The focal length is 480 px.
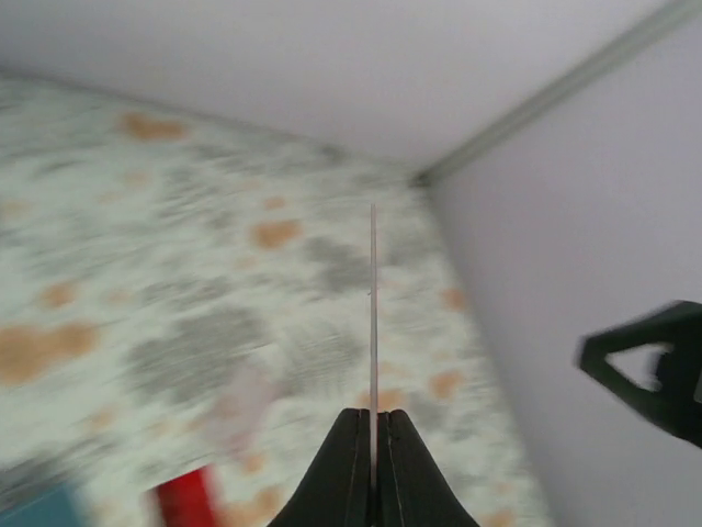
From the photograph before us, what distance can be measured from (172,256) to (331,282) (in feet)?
0.691

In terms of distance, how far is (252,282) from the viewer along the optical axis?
1.742ft

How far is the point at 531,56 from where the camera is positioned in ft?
2.235

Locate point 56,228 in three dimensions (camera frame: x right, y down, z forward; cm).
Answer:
(-25.2, -3.0, 41.1)

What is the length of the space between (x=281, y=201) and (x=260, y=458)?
31.2 centimetres

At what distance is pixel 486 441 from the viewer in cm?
70.4

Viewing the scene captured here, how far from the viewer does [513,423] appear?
2.567ft

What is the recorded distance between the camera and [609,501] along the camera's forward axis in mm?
708

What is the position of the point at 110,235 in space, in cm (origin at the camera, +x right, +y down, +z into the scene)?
(-22.1, -2.6, 44.1)

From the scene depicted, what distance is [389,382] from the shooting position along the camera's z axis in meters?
0.617

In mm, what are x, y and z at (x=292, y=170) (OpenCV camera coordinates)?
(-81, -128, 659)

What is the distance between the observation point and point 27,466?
33.2 centimetres

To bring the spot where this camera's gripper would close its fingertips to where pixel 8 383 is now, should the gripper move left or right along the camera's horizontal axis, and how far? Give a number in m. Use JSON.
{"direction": "left", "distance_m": 0.250}

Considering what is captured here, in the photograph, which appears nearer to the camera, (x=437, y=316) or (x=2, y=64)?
(x=2, y=64)

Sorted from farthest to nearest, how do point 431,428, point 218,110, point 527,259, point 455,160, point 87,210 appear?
1. point 455,160
2. point 527,259
3. point 431,428
4. point 218,110
5. point 87,210

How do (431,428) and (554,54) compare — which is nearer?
(431,428)

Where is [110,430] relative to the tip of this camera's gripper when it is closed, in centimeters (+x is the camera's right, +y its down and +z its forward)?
(-19.3, 9.7, 28.0)

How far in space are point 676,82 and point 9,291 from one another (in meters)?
0.823

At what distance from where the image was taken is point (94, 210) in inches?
17.38

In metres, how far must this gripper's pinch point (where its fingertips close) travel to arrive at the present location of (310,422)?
0.436

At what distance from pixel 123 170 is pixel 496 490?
63.4cm

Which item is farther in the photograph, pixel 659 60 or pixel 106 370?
pixel 659 60

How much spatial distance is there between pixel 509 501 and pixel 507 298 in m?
0.318

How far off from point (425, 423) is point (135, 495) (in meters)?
0.375

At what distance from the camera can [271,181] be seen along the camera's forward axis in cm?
61.9

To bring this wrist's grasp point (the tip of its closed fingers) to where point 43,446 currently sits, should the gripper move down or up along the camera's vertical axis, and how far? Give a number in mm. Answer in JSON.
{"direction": "down", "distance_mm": 96}

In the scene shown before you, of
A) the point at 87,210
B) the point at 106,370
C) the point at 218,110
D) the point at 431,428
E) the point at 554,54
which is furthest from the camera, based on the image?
the point at 554,54
